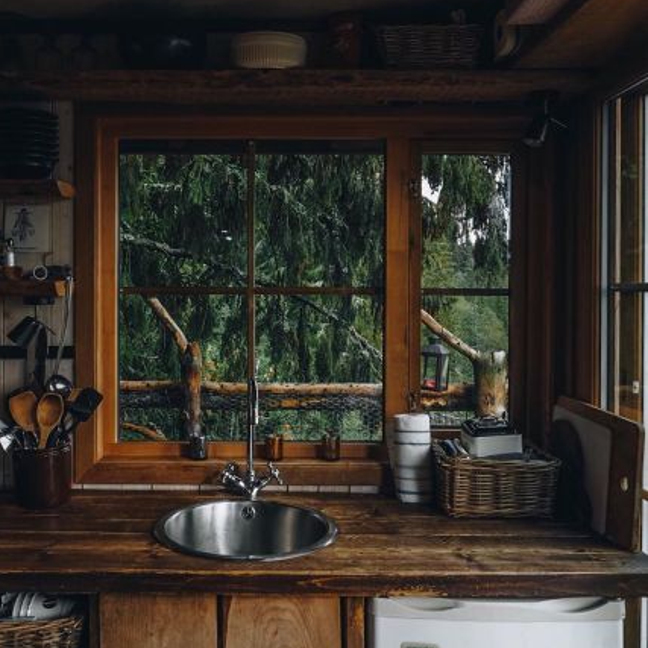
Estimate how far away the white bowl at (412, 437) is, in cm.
237.3
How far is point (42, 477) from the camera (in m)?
2.342
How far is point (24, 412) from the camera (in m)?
2.443
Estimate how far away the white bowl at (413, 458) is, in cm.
237.9
